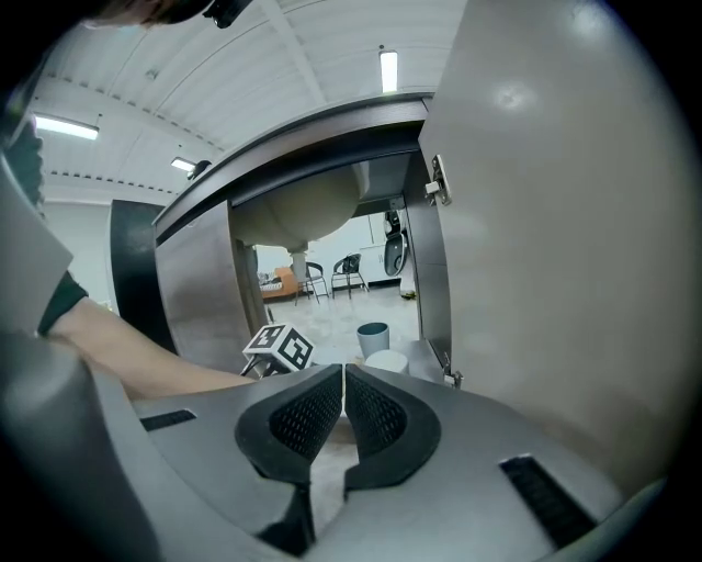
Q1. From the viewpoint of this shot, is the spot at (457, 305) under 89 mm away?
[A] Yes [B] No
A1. B

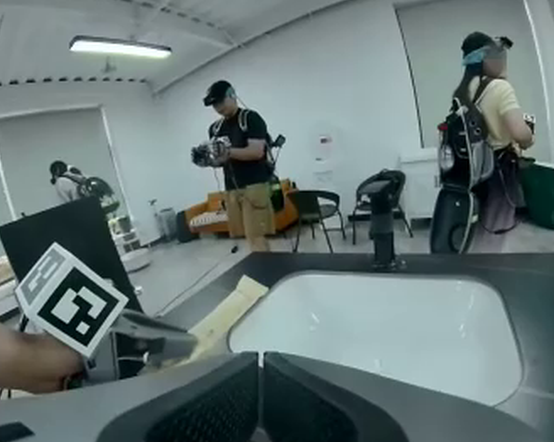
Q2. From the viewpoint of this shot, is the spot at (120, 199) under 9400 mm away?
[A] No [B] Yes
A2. B

